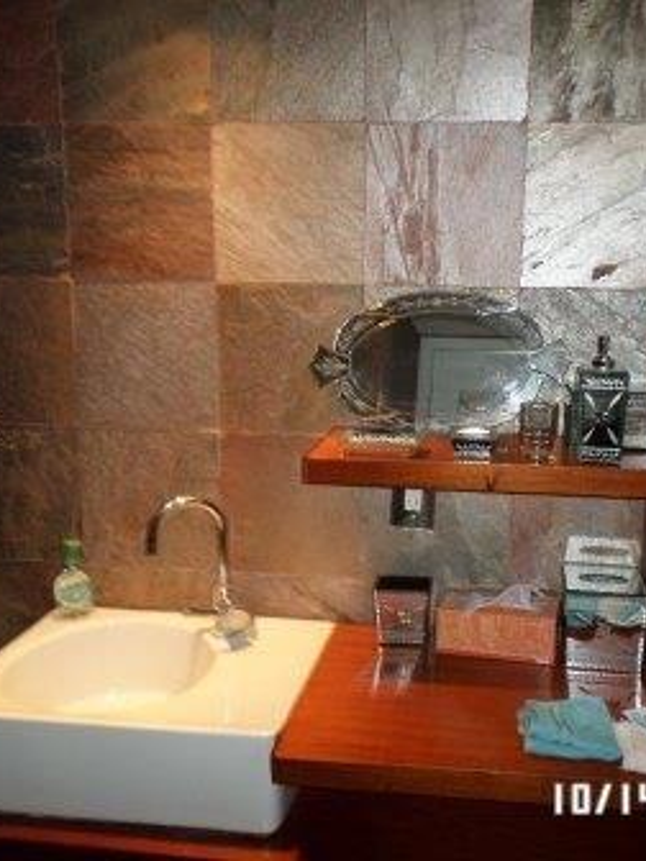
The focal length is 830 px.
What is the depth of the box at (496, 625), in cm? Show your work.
Endpoints: (433, 615), (558, 628)
Physical span ~ 24.6 cm
Span in the image = sqrt((558 - 433)**2 + (628 - 615)**2) = 126 px
Distance = focal length * physical span / span in the image = 830 * 24.6 / 126 = 162.0 cm
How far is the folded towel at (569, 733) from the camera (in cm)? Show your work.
Endpoints: (518, 730), (615, 731)
Physical span ~ 16.5 cm
Span in the image = sqrt((615 - 518)**2 + (731 - 730)**2) = 97 px
Distance = focal length * physical span / span in the image = 830 * 16.5 / 97 = 141.2 cm
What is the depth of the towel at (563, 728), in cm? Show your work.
Endpoints: (517, 728), (614, 728)
Physical span ~ 16.4 cm
Span in the image = 614 - 517 = 97 px
Distance = focal length * physical span / span in the image = 830 * 16.4 / 97 = 140.3 cm
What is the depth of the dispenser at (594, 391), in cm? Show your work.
Endpoints: (605, 334), (591, 462)
Physical span ~ 22.3 cm
Span in the image = sqrt((605 - 591)**2 + (462 - 334)**2) = 129 px
Distance = focal length * physical span / span in the image = 830 * 22.3 / 129 = 143.5 cm
